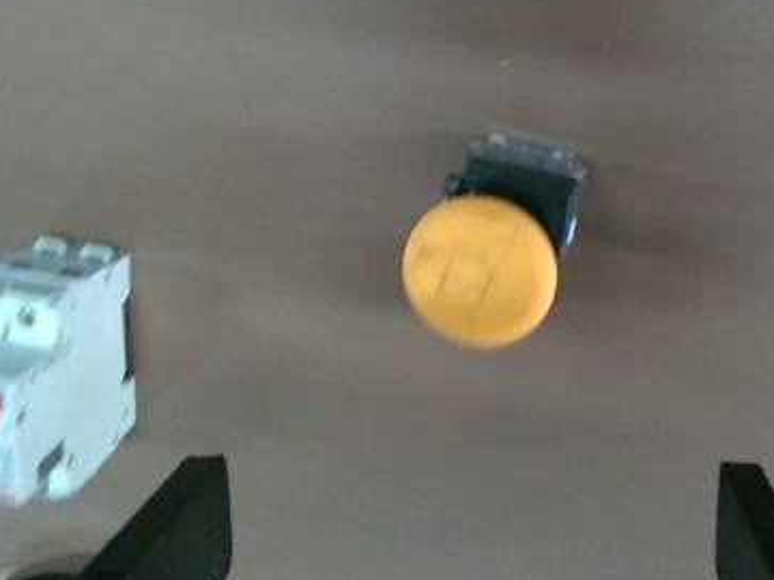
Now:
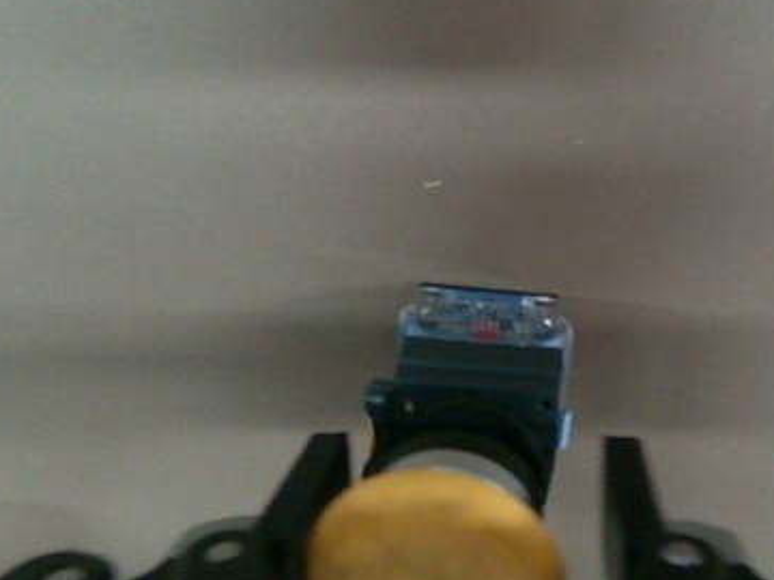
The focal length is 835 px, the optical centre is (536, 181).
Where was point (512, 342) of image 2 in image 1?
[544, 170]
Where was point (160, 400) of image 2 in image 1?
[293, 200]
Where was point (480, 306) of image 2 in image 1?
[526, 149]
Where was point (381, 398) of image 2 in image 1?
[454, 184]
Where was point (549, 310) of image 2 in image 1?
[572, 158]
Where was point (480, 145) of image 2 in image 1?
[538, 40]
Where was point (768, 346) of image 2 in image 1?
[724, 212]
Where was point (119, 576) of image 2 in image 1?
[242, 331]
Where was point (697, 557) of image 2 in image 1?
on the gripper
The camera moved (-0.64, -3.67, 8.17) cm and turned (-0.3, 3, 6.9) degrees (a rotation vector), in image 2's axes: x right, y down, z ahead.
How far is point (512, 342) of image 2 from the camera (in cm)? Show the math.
Same point in image 1: (544, 170)
Lens distortion: small
Corrected for the turn = (544, 170) rotated by (0.3, -3, -6.9) degrees = (499, 167)
Shift in y = 167 − 342 = -175 px
Pixels from centre = 167 − 181 = -14 px
Depth = (focal length × move down − pixels from centre × move ahead) / shift = (835 × (-3.67) − (-14) × 8.17) / (-175) = (-3064.45 − (-114.38)) / (-175) = -2950.07 / (-175) = 16.9 cm
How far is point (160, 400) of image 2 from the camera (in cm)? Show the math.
Same point in image 1: (293, 200)
Lens distortion: small
Corrected for the turn = (293, 200) rotated by (0.3, -3, -6.9) degrees = (249, 228)
Shift in y = 228 − 400 = -172 px
Pixels from centre = 228 − 181 = 47 px
Depth = (focal length × move down − pixels from centre × move ahead) / shift = (835 × (-3.67) − 47 × 8.17) / (-172) = (-3064.45 − 383.99) / (-172) = -3448.44 / (-172) = 20.0 cm
